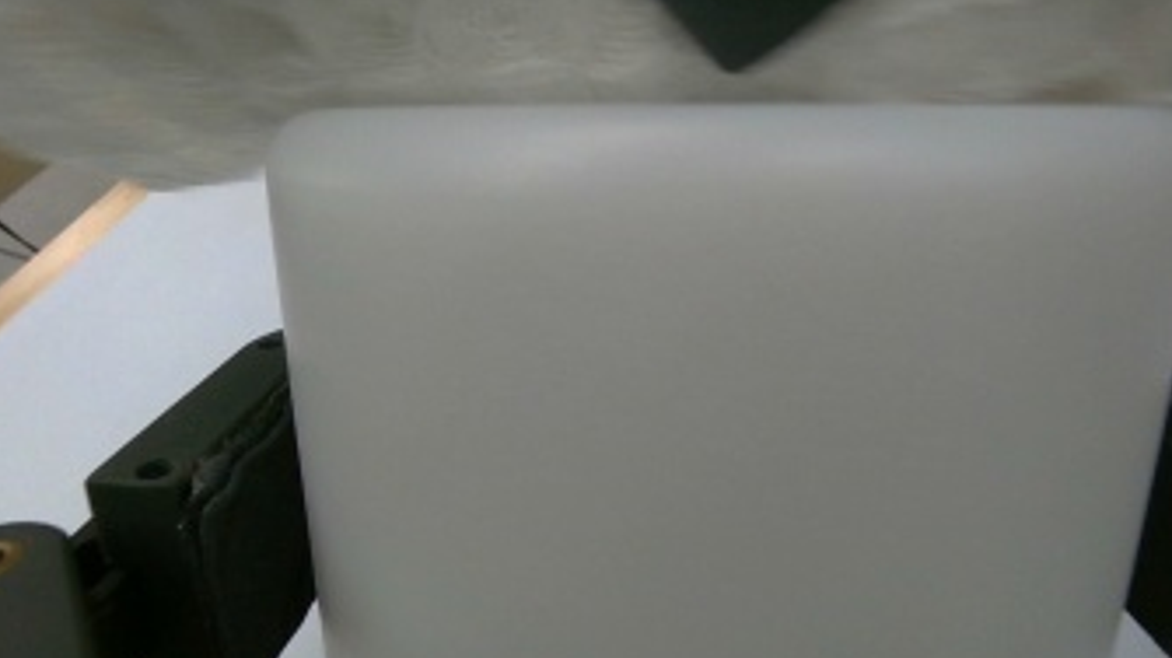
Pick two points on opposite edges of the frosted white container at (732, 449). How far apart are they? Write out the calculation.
Actual size ≈ 7.4 cm
Edges: (299, 434), (1159, 434)
Size in pixels = 1159 - 299 = 860 px
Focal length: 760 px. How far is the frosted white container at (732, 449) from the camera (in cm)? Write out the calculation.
Distance from the camera = focal length · actual size / size in pixels = 760 · 7.4 / 860 = 6.5 cm
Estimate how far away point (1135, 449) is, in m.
0.063
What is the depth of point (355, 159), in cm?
5.8
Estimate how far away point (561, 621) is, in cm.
6.6
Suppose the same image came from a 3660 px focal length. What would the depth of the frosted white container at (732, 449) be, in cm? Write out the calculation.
Distance from the camera = focal length · actual size / size in pixels = 3660 · 7.4 / 860 = 31.5 cm
